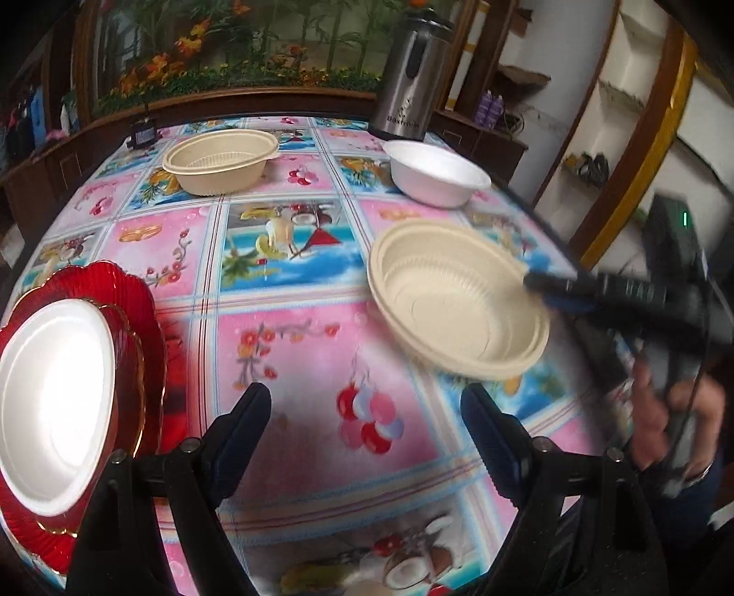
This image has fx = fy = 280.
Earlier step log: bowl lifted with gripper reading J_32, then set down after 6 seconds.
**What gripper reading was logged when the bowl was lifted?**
J_32

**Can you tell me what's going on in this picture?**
Black gripper jaws reach over a table with a colourful cloth, where white and beige bowls and a steel flask are set out, while another hand-held gripper is at a beige bowl on the right.

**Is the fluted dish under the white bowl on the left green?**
No, it's red with gold edging.

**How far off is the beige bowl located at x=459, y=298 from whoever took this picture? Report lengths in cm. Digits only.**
23.5

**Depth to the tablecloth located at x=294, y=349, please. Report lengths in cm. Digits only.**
18.1

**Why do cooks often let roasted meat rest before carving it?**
Resting helps the meat hold on to its juices when it is cut.

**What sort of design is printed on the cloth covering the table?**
It has a patchwork of squares showing flowers, fruit and beach scenes, divided by striped bands.

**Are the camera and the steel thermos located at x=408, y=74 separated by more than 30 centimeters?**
yes

